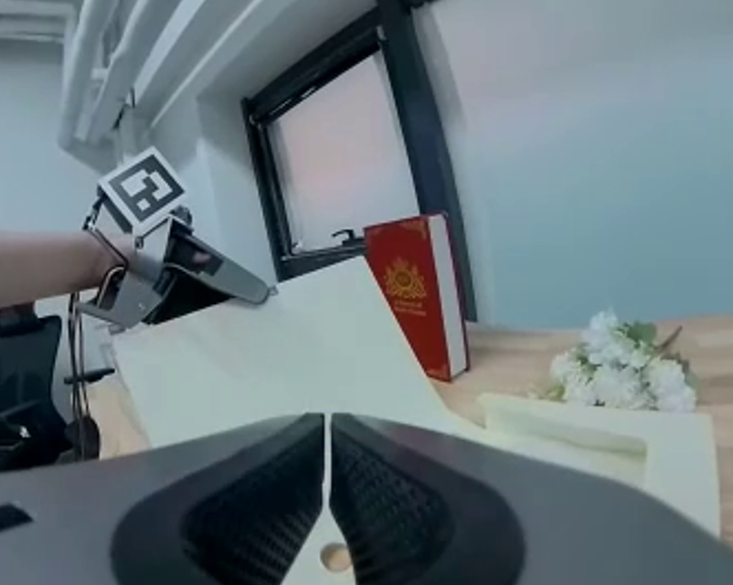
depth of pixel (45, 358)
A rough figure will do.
115 centimeters.
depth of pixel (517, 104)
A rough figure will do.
87 centimeters.
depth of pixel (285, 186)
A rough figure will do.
156 centimeters.
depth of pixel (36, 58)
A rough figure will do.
125 centimeters.
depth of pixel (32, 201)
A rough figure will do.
142 centimeters.
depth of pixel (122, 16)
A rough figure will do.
139 centimeters.
